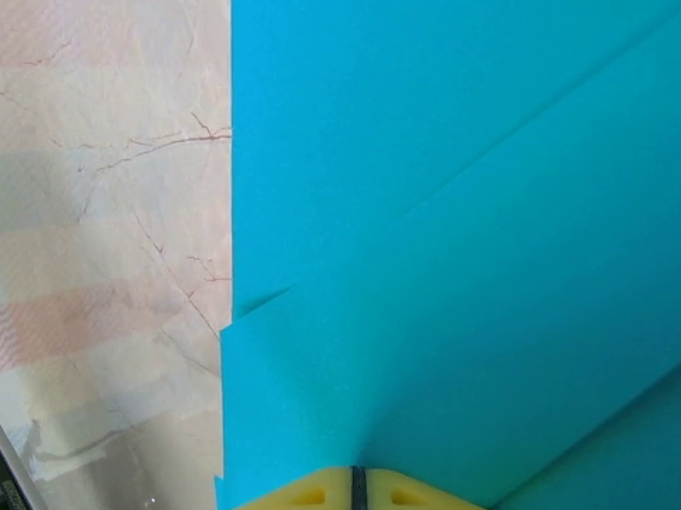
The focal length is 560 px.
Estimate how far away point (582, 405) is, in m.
0.06
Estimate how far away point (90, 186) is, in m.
0.16
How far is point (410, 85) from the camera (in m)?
0.07
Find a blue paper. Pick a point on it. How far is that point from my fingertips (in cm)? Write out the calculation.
Where the fingertips would meet: at (361, 499), depth ≈ 9.3 cm
Blue paper: at (475, 340), depth ≈ 6.9 cm
Forward = object depth - fingertip depth = 6.9 - 9.3 = -2.4 cm
Right of the fingertips ≈ 1.4 cm
Down from the fingertips ≈ -2.9 cm
Straight-line distance = √(forward² + right² + down²) = √((-2.4)² + 1.4² + (-2.9)²) = 4.0 cm
